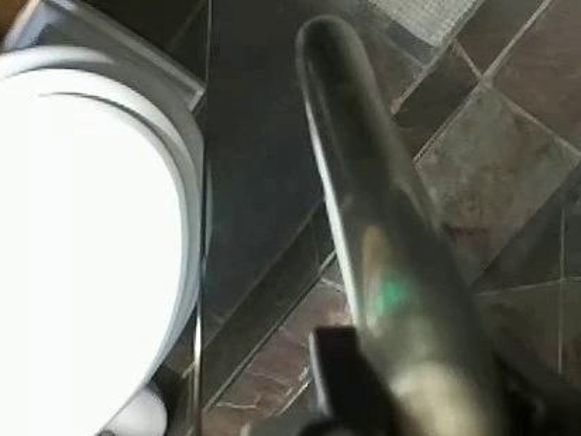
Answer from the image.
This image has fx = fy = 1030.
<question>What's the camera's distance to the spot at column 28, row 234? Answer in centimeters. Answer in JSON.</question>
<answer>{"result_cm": 97.8}</answer>
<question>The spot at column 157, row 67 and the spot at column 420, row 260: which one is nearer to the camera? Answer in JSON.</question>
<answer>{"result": "spot at column 420, row 260"}</answer>
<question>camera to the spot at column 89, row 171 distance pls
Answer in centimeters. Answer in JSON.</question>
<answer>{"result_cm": 95.2}</answer>
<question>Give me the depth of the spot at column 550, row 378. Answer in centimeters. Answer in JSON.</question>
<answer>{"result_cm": 14.8}</answer>
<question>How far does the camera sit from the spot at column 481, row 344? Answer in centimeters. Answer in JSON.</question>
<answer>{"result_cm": 15.3}</answer>
